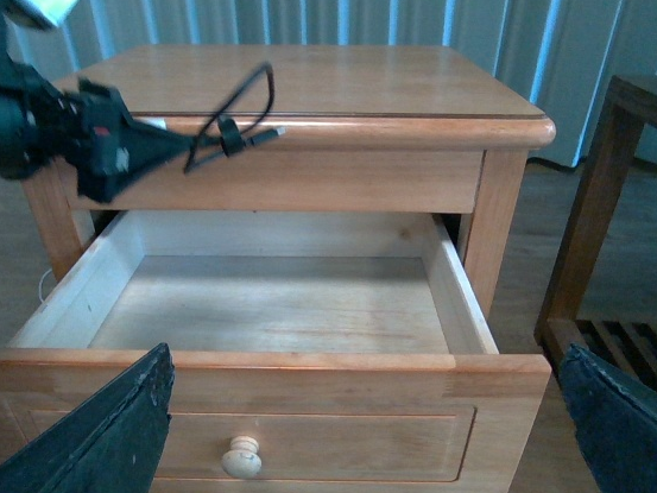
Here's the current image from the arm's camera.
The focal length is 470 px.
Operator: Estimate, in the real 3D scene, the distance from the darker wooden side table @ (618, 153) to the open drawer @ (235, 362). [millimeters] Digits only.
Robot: 632
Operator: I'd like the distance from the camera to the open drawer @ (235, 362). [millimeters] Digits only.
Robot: 270
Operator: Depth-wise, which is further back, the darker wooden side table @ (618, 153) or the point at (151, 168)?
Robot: darker wooden side table @ (618, 153)
